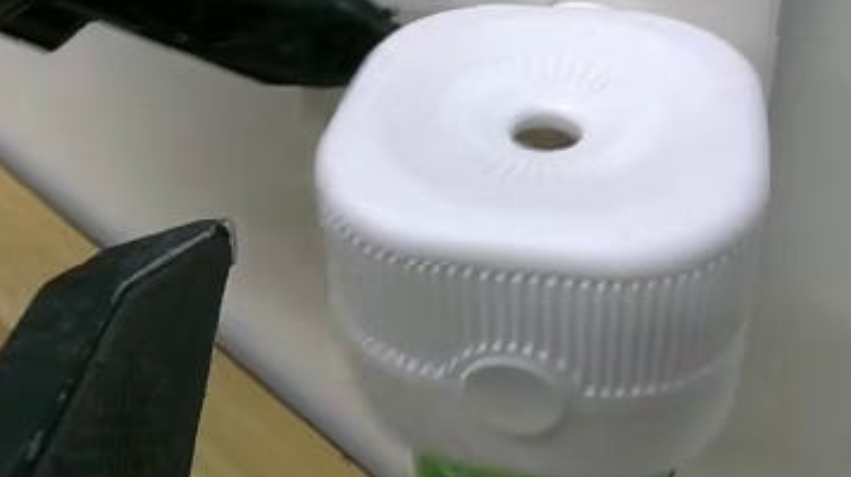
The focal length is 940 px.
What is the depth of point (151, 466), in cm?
7.8
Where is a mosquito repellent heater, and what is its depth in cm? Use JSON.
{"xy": [542, 234], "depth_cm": 10.2}
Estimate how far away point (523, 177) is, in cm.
11.2
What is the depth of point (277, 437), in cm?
39.2
